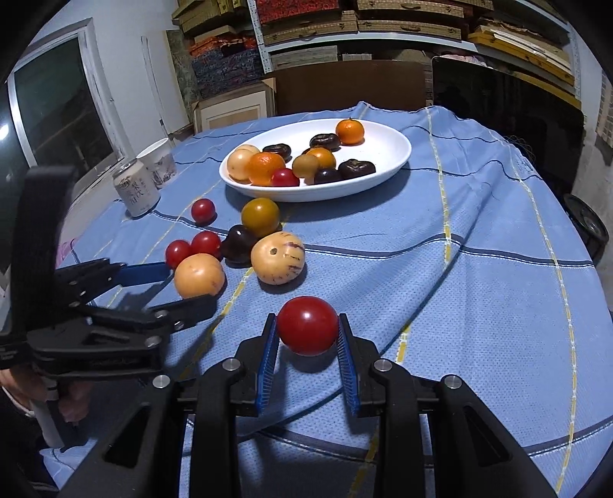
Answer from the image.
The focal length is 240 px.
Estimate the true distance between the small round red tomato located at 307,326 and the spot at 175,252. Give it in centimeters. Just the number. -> 15.6
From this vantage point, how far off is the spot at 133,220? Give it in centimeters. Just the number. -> 31.9
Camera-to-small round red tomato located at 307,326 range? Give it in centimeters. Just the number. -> 10.3
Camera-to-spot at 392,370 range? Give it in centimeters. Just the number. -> 7.2
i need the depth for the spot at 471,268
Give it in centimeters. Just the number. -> 15.7
